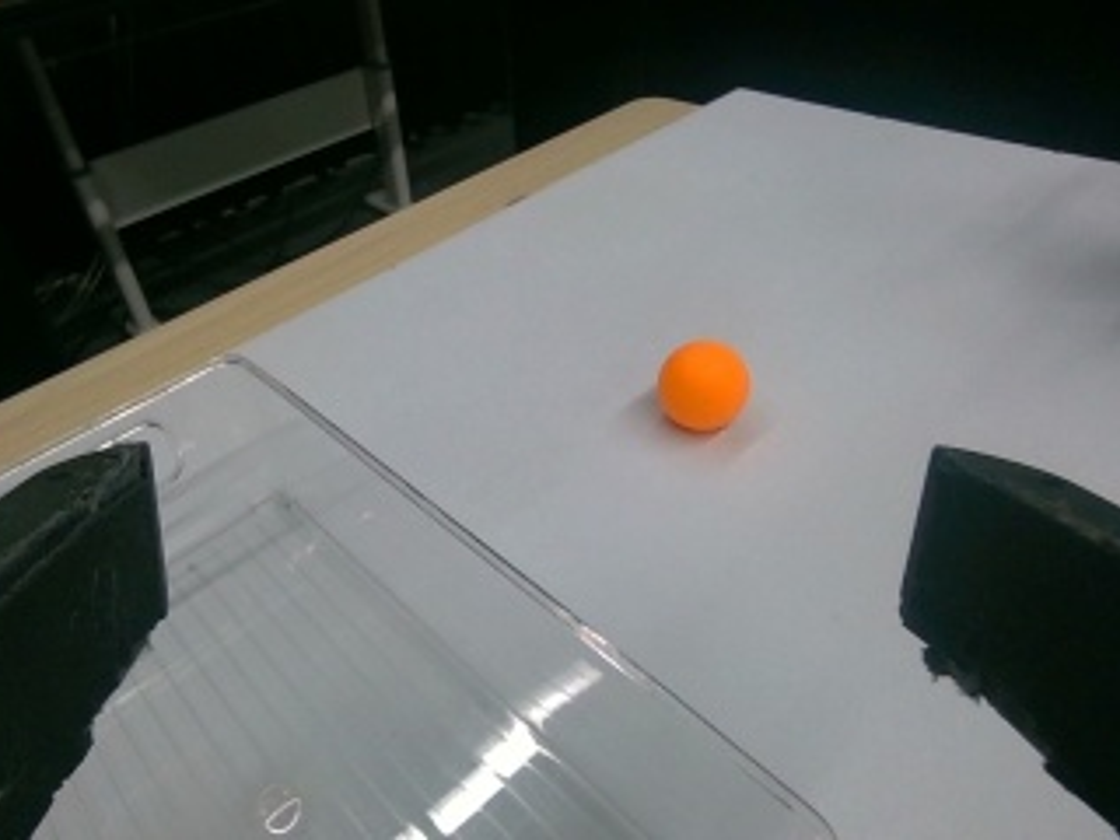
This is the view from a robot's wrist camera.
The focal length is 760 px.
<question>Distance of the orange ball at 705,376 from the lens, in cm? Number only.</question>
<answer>33.2</answer>
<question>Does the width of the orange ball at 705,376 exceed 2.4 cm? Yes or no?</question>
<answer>Yes.</answer>
